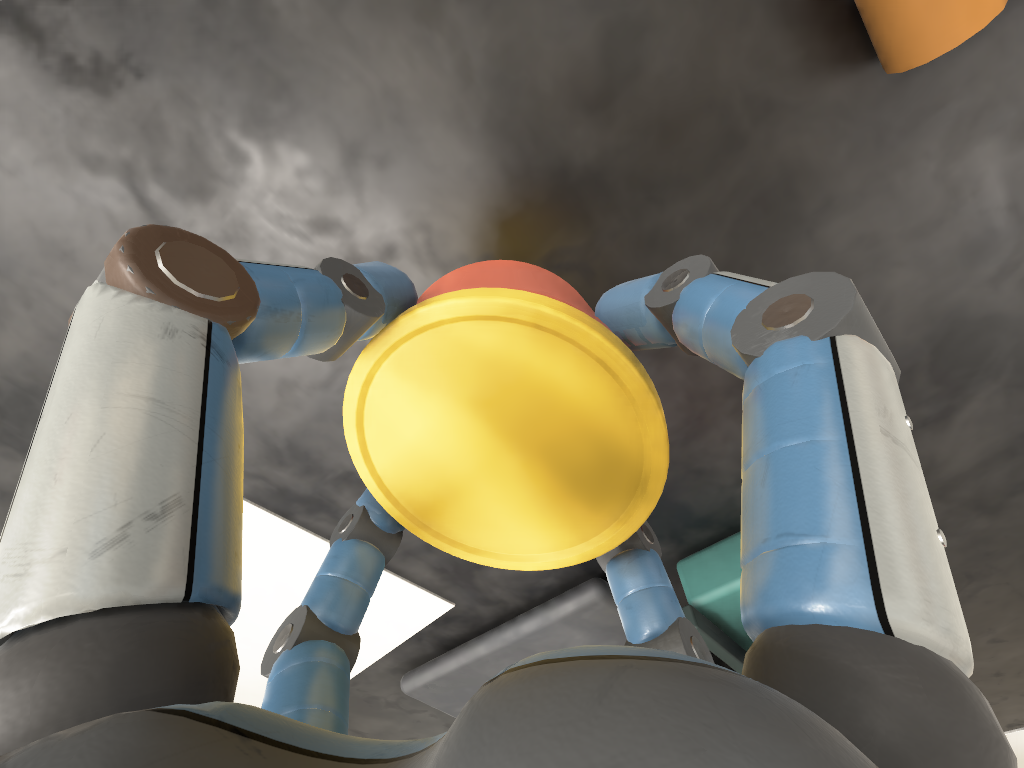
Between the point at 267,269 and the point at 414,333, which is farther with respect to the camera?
the point at 414,333

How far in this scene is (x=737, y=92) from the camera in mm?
200

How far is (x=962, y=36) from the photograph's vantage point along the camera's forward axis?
16.1 centimetres

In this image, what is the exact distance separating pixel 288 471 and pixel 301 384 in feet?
0.256

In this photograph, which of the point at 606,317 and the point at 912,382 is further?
the point at 912,382

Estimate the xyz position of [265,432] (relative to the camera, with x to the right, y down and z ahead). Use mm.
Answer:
(-164, 32, 306)

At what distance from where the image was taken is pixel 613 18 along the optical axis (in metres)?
0.187

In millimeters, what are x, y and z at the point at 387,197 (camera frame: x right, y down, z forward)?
(-61, -92, 225)

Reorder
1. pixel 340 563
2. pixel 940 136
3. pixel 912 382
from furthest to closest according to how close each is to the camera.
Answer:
pixel 912 382 > pixel 940 136 > pixel 340 563

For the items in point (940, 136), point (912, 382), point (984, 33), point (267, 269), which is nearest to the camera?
point (267, 269)

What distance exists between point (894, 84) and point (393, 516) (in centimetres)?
27.6

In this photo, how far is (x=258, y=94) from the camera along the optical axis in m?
0.203

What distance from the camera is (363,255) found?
24.1 centimetres

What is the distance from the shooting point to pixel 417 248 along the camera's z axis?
0.783 feet

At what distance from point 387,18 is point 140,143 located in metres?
0.130

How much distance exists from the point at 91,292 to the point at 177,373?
0.022m

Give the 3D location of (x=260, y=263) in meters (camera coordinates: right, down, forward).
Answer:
(-0.053, -0.025, 0.096)

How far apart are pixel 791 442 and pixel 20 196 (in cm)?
34.1

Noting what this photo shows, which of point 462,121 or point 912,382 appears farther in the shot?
point 912,382

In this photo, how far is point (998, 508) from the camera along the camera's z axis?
0.336 m

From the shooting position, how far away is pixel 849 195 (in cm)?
22.2

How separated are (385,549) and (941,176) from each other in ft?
0.990

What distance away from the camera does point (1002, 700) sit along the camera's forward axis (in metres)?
0.492
